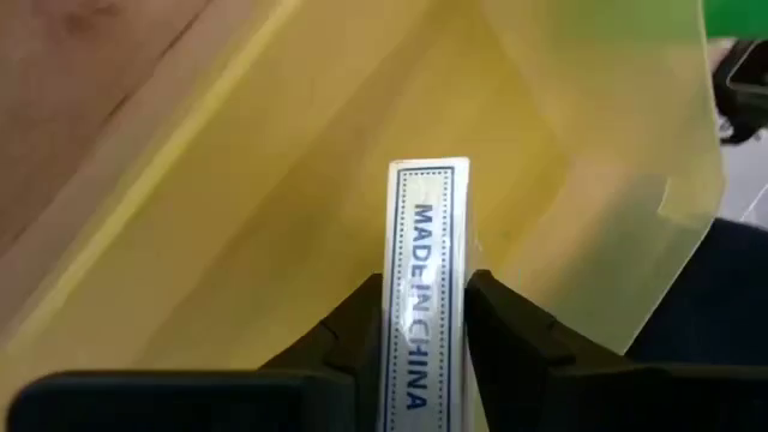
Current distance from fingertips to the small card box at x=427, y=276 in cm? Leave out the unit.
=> 2.8
